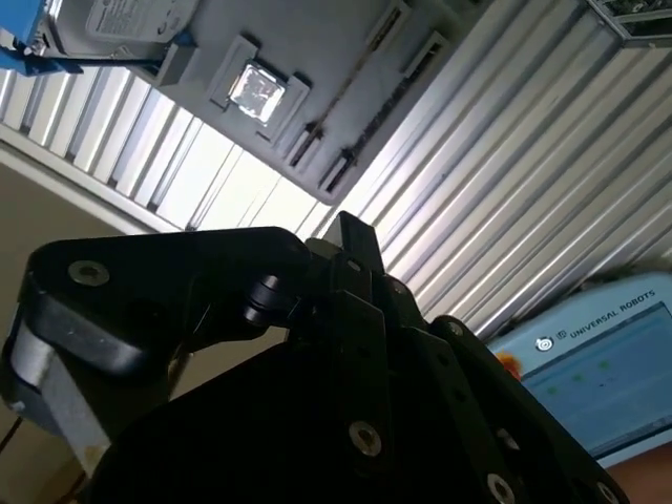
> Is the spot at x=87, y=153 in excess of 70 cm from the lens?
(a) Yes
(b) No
(b)
